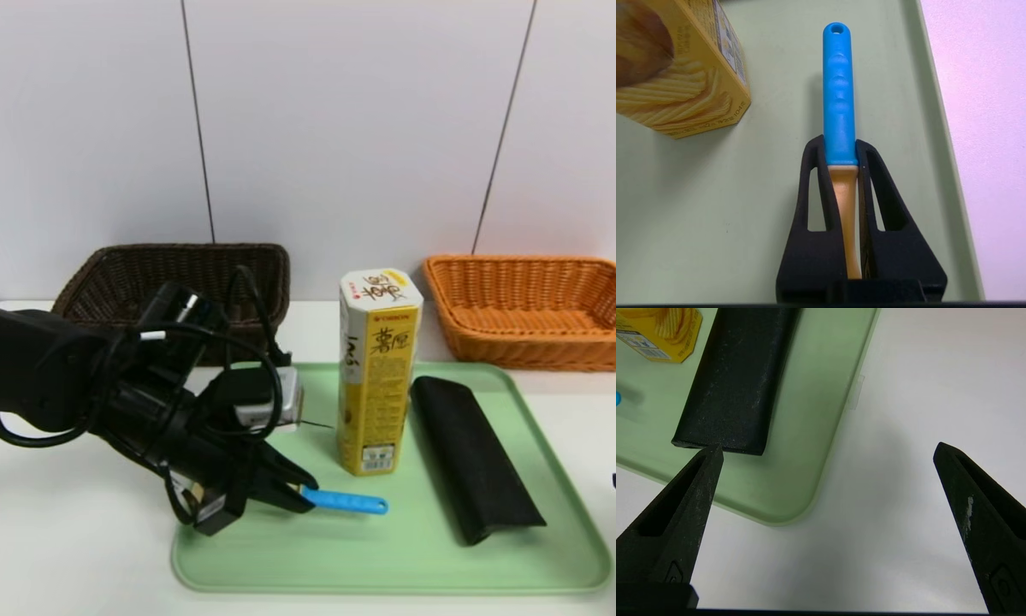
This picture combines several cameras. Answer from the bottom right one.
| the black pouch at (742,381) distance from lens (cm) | 20.9 |
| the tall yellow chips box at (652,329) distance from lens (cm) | 21.8 |
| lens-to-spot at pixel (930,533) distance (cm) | 20.4 |
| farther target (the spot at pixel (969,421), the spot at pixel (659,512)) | spot at pixel (969,421) |
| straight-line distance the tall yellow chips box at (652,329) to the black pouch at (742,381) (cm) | 9.1 |
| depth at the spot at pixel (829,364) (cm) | 23.9 |
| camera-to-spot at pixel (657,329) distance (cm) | 22.1 |
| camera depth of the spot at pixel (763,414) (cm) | 20.9 |
